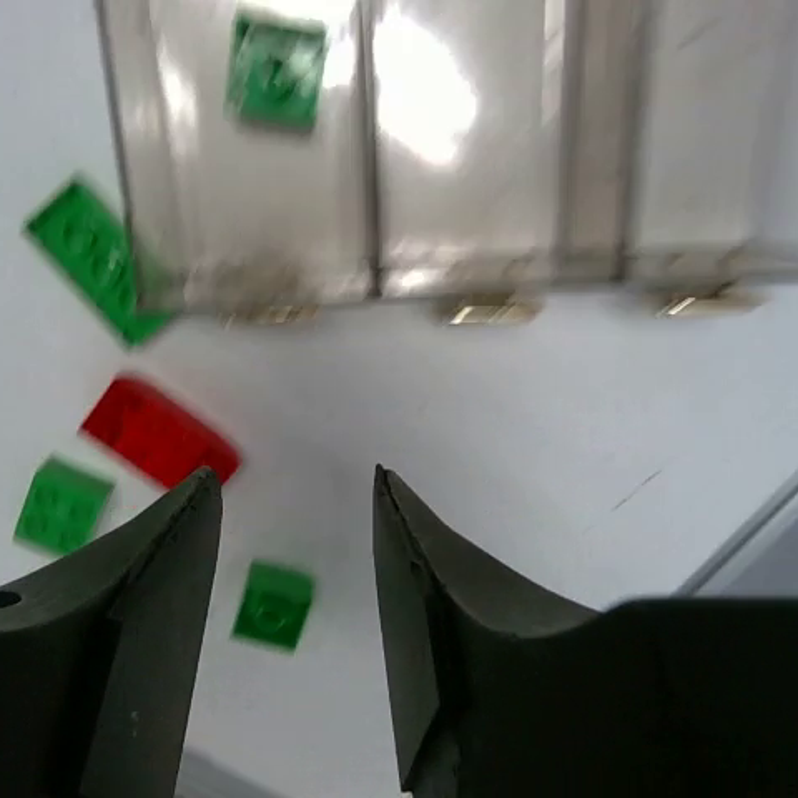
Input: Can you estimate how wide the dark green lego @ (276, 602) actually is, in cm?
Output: 3.0
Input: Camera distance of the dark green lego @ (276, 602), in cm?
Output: 30.0
